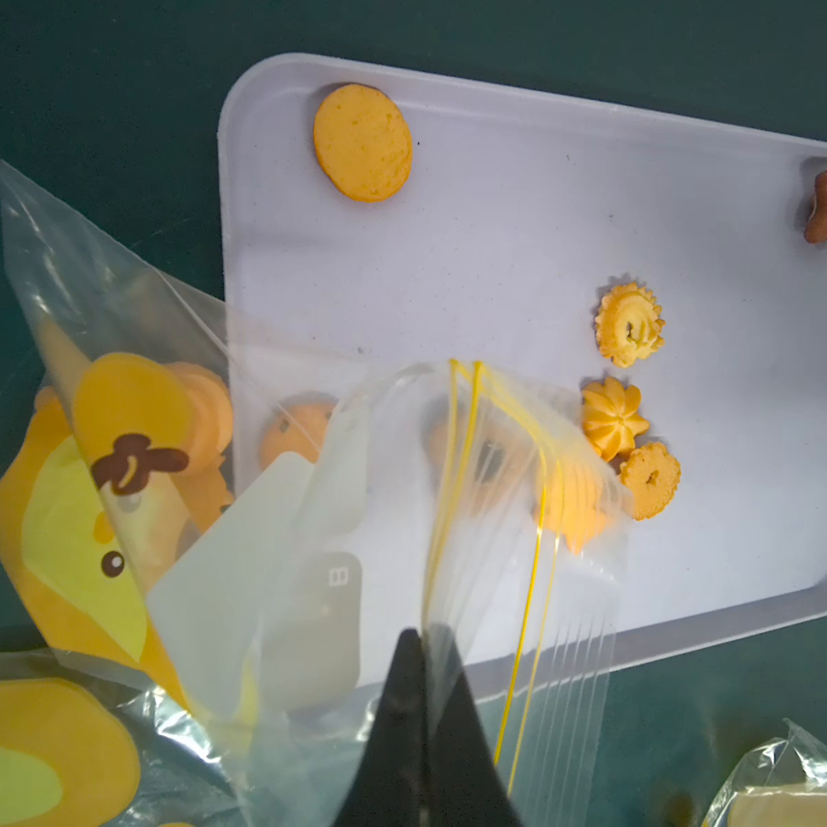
I need the width of the round cookie near (362, 133).
A: 6.4cm
B: 4.0cm
C: 10.2cm
B
Can you tell me which is farther away, the round cookie near (362, 133) or the tray?
A: the tray
B: the round cookie
A
